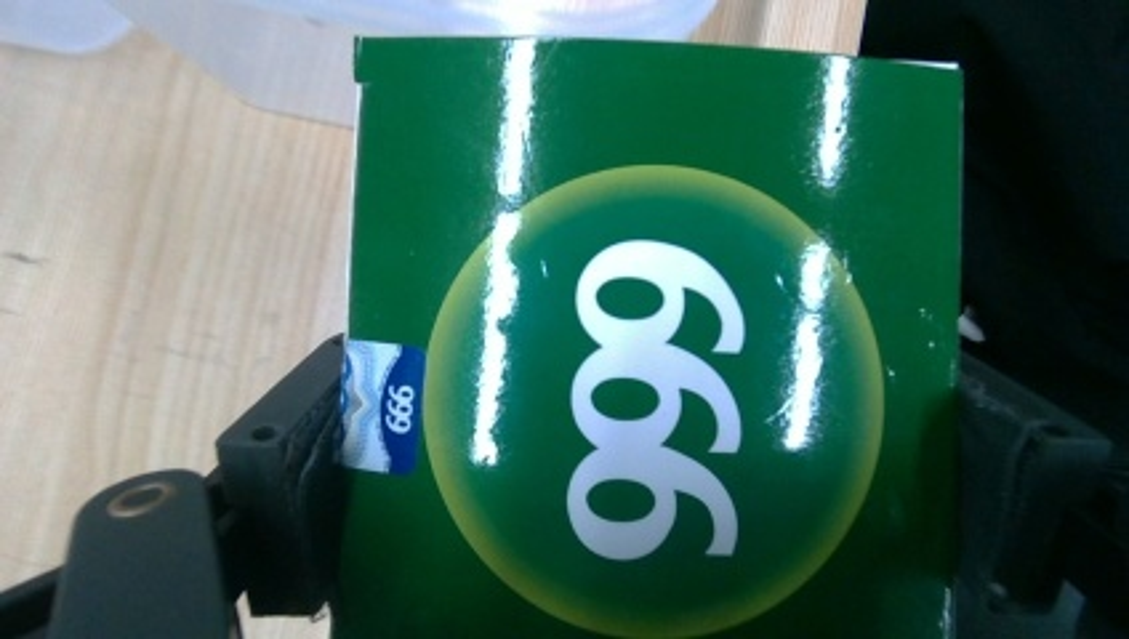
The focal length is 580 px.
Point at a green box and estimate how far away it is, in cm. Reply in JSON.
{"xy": [648, 456], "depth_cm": 7.1}
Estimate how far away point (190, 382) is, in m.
0.21
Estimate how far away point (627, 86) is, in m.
0.07
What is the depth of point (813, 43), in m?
0.22
